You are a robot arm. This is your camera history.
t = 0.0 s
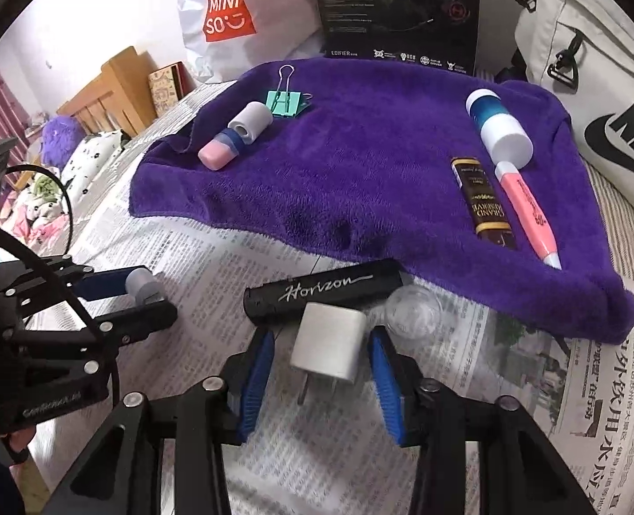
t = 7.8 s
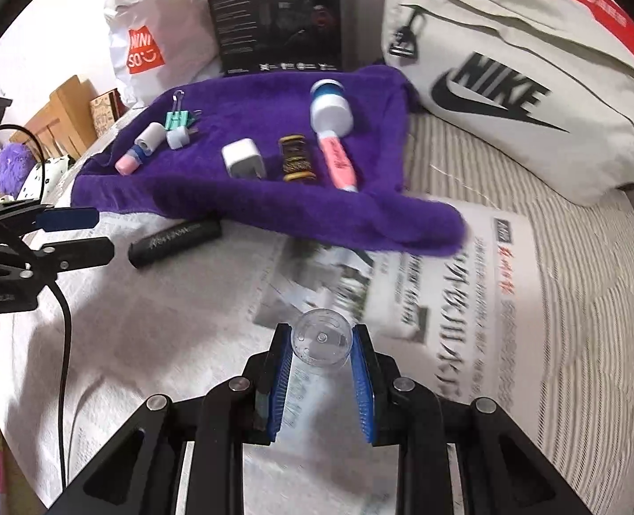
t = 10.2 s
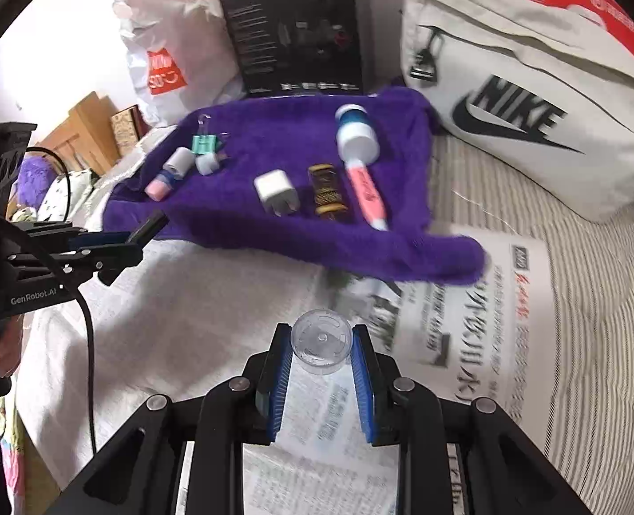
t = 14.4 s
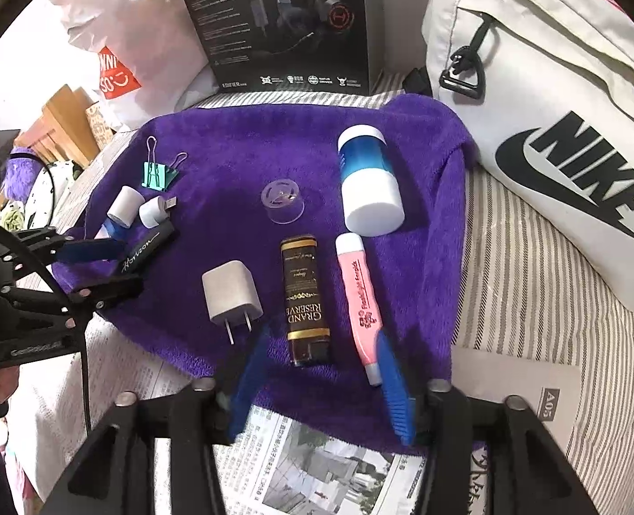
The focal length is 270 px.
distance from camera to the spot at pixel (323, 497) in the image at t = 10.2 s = 4 inches
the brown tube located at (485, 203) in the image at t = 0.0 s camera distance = 5 inches
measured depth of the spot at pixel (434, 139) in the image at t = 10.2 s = 11 inches
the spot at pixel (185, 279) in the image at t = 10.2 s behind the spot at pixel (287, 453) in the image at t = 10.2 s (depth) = 4 inches
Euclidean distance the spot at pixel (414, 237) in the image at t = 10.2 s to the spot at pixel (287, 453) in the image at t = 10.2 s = 6 inches
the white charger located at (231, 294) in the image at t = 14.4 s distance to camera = 6 inches
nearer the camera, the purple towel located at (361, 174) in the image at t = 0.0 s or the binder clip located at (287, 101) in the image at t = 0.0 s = The purple towel
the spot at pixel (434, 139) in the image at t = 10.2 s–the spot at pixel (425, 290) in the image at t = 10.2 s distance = 8 inches
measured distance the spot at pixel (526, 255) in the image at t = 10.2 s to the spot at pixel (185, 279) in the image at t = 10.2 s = 11 inches
